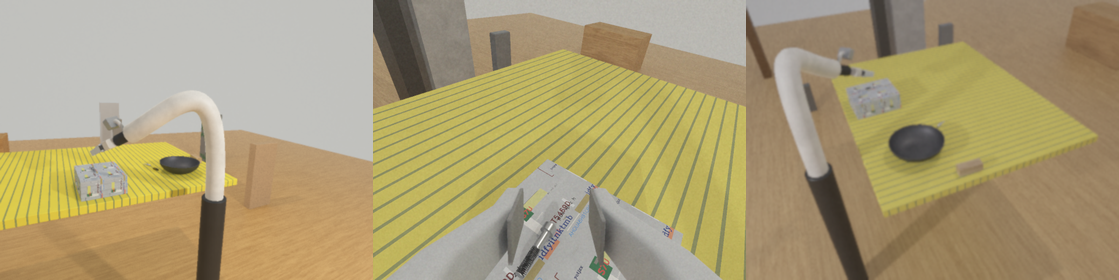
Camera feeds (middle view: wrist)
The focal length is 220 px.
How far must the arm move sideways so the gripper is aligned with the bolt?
1.6 cm left.
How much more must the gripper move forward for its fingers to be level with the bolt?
3.7 cm.
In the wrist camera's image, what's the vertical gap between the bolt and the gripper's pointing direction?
5.5 cm down.
